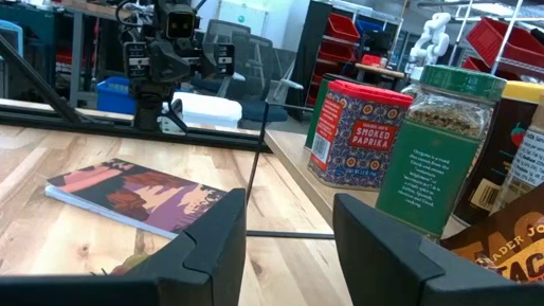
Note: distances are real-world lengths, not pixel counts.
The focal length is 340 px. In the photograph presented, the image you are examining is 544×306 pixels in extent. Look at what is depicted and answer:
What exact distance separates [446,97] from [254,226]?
34.3cm

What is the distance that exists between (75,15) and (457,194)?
8.457 feet

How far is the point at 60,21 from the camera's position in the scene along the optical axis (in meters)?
2.230

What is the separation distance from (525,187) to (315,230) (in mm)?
340

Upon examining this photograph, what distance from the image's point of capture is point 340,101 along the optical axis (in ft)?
0.880

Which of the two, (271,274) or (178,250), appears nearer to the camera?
(178,250)

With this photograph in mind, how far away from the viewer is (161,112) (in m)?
0.730

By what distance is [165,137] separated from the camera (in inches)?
28.74

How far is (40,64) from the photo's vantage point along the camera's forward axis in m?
2.180

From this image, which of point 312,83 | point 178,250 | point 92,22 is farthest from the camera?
point 312,83

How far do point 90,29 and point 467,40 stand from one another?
3.083 m

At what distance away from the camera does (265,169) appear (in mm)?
704

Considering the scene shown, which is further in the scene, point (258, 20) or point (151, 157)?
point (258, 20)

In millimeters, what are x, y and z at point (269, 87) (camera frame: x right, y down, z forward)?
(-30, -649, 3371)

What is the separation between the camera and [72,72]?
227.1cm

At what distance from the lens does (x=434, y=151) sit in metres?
0.200

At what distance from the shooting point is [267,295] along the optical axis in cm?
35.9

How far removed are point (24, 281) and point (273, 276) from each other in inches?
14.97

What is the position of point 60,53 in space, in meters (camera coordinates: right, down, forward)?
(-1.563, -0.736, 2.443)

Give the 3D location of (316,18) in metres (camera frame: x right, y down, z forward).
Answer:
(0.615, -1.854, 4.697)

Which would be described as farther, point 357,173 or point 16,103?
point 16,103

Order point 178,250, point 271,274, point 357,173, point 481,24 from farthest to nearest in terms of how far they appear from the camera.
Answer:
point 481,24 > point 271,274 > point 357,173 > point 178,250

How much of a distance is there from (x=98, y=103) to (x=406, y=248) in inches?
86.17
